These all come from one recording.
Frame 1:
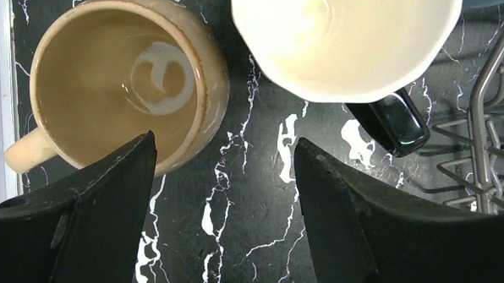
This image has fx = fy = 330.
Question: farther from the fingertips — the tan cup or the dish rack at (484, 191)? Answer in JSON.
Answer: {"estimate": "dish rack"}

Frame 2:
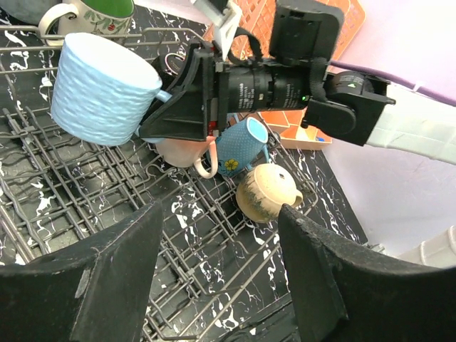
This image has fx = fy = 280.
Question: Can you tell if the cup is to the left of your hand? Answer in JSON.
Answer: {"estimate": true}

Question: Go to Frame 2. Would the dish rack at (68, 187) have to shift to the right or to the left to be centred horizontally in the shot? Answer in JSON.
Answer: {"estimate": "right"}

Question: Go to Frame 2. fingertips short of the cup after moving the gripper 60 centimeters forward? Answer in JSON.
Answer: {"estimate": false}

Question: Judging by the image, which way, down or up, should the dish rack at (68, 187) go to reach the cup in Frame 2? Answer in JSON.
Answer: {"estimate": "up"}

